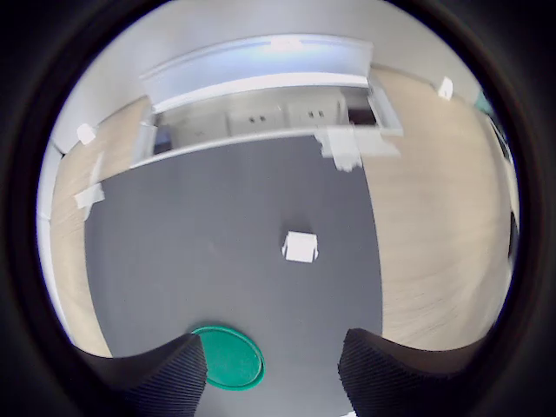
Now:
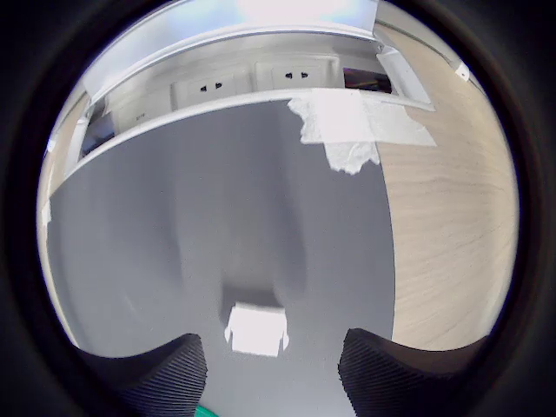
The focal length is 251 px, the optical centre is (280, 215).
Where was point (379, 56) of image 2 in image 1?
[369, 98]
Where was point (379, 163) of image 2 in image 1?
[362, 167]
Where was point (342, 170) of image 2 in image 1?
[342, 170]
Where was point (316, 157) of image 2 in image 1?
[329, 163]
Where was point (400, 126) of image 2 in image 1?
[376, 145]
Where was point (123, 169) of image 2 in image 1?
[213, 163]
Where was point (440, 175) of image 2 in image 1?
[403, 172]
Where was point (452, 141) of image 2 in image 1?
[415, 151]
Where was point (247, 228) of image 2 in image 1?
[295, 196]
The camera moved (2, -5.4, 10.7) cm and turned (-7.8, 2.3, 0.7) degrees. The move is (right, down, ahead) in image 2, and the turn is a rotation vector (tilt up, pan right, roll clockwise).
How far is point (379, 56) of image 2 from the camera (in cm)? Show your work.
Match in image 1: (369, 98)
Lens distortion: too large to triangulate
Depth by eye ~ 14.2 cm
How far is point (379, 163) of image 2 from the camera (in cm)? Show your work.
Match in image 1: (362, 167)
Lens distortion: too large to triangulate
Depth by eye ~ 12.0 cm
